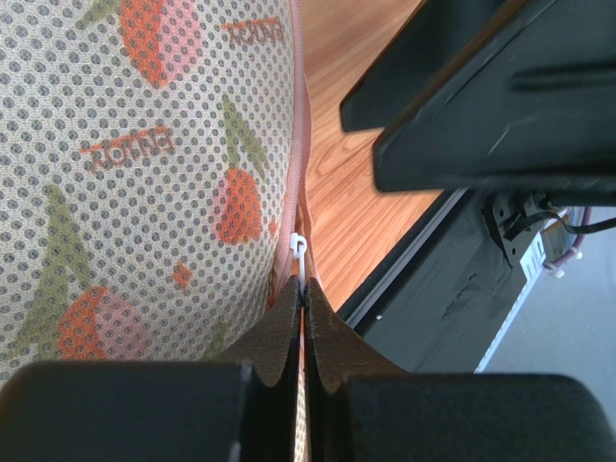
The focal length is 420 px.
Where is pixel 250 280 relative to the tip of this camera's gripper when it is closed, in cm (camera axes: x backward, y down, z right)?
(-3.2, 0.1, -2.3)

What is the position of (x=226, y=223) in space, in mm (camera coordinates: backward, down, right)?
(-170, -3, -34)

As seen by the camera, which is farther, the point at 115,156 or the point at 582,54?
the point at 115,156

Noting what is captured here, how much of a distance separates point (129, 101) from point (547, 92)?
13.0cm

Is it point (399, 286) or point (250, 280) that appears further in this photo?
point (399, 286)

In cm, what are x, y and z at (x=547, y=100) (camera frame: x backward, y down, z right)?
(-9.0, -2.8, 5.2)

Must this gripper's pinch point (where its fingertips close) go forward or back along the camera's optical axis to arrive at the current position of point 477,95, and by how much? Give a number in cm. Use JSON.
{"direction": "back", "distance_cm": 5.9}

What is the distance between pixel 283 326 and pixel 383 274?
0.181m

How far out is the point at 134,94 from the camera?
0.485ft

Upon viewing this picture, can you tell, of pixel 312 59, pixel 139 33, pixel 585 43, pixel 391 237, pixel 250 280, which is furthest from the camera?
pixel 391 237

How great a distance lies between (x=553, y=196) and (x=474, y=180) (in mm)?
320

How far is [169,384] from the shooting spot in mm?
32

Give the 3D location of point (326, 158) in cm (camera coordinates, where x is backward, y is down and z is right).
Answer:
(-23.3, -4.0, 1.0)

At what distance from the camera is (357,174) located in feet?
0.817

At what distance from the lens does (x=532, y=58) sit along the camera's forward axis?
87 mm

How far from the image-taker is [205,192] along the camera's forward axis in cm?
16.4

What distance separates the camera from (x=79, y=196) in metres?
0.144

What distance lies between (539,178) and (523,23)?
3.4cm

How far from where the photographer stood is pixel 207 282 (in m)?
0.170

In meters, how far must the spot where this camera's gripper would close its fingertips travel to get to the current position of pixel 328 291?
0.094

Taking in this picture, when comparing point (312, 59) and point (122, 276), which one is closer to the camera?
point (122, 276)

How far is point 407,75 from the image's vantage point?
15.8 cm

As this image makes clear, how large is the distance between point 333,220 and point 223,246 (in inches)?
3.35

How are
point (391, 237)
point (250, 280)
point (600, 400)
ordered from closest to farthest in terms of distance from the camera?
point (250, 280) < point (391, 237) < point (600, 400)

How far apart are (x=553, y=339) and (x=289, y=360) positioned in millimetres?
451

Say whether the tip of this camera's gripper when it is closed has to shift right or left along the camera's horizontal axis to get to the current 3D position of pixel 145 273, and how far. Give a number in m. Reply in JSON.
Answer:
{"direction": "left", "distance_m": 0.060}

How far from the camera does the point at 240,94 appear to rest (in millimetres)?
168
